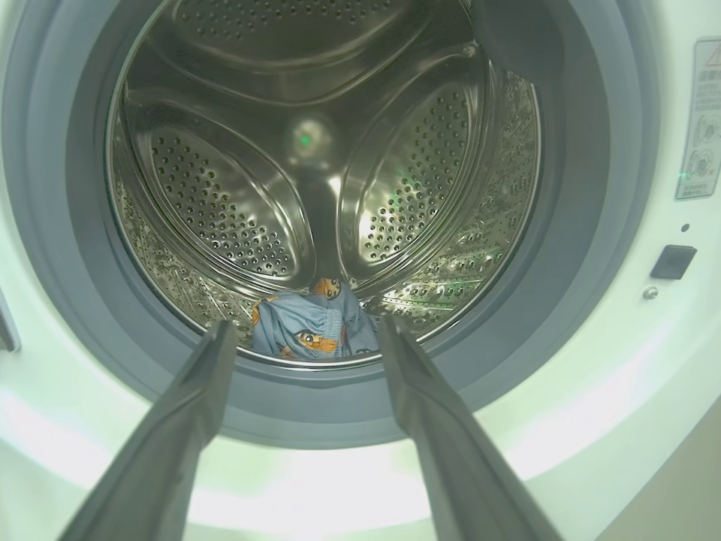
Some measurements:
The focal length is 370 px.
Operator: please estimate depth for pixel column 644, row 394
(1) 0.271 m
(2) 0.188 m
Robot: (1)
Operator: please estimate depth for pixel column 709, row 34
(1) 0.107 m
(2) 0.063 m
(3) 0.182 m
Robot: (3)
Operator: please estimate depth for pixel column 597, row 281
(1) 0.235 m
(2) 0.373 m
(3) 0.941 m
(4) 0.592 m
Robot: (1)
